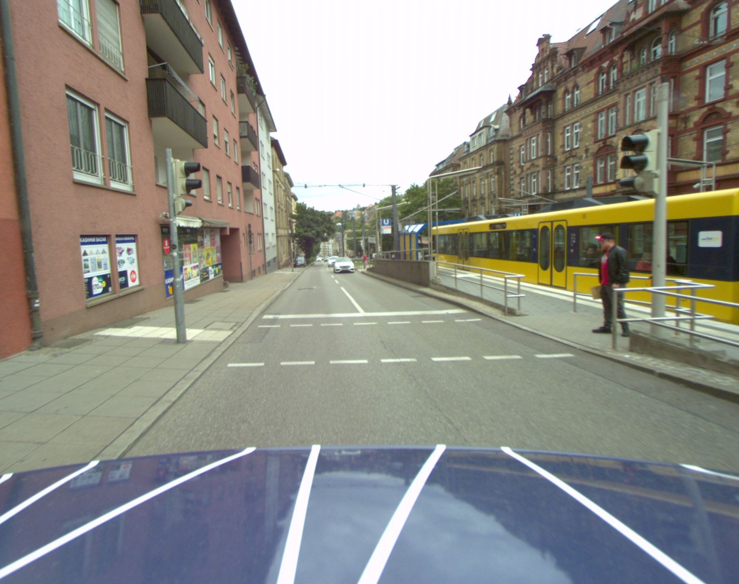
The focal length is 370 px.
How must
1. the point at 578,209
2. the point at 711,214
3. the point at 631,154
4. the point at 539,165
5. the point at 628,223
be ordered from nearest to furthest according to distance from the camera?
the point at 631,154, the point at 711,214, the point at 628,223, the point at 578,209, the point at 539,165

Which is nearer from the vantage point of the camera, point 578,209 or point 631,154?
point 631,154

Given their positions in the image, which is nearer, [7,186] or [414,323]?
[7,186]

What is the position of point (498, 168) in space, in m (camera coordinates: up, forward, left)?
(16.20, 49.85, -16.24)

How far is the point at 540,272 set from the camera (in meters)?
13.8

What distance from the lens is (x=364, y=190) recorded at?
860 inches

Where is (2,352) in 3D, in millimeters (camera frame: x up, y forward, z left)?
(-851, 4494, 5070)

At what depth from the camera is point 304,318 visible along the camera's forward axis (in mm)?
10034

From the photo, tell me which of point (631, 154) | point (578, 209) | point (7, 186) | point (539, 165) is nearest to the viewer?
point (7, 186)

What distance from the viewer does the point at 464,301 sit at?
1172 cm

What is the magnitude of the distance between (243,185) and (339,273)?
1311 cm

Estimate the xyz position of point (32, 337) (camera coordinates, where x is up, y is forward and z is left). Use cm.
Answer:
(-70, 490, 503)

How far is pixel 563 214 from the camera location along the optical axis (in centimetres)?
1228

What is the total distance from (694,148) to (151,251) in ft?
105

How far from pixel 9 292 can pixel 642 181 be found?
31.1 feet

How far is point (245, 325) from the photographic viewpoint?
28.3 ft

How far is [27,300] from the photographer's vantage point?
4.82 metres

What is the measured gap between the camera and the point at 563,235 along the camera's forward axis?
12.2 meters

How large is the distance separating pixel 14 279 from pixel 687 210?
1217cm

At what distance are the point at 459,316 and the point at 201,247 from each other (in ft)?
31.5

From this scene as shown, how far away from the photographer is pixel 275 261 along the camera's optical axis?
3815 cm

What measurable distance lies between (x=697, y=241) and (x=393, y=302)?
25.3ft

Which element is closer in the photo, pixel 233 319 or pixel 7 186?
pixel 7 186
